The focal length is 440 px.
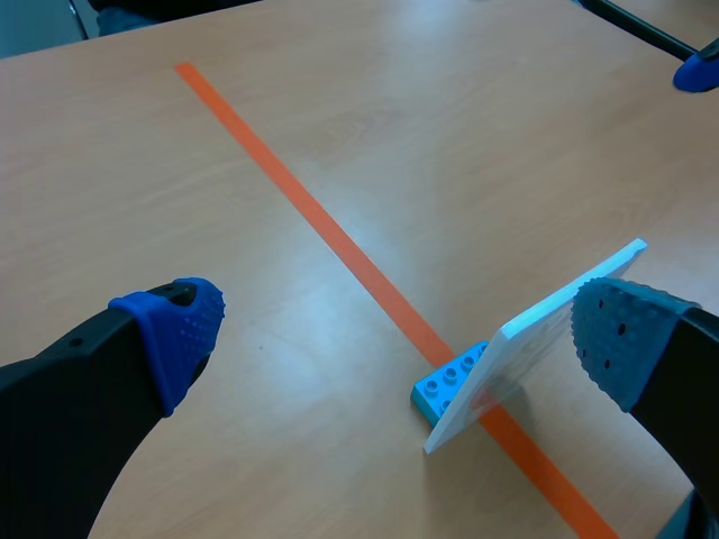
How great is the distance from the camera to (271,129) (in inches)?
17.56

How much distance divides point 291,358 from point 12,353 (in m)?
0.185

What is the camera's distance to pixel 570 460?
0.287 meters

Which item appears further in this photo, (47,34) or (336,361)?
(47,34)

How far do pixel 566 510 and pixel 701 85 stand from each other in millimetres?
264

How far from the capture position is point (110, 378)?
0.075 m

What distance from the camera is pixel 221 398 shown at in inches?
11.36

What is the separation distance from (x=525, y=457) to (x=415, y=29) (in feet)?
1.799

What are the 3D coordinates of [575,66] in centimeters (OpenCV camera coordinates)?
(28.0, -27.9, 57.6)

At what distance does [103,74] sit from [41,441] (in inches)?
20.86

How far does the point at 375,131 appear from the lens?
1.507ft

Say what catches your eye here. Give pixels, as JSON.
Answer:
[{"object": "card", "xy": [539, 344]}, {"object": "small light-blue brick", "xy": [449, 386]}]

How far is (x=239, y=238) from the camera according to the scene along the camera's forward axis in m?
0.364

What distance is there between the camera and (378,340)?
323 mm

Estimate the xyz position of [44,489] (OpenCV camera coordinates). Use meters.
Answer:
(-0.046, 0.030, 0.063)

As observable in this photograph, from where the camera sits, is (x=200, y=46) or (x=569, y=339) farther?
(x=200, y=46)

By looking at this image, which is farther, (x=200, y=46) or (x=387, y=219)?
(x=200, y=46)

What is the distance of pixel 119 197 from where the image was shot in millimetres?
377
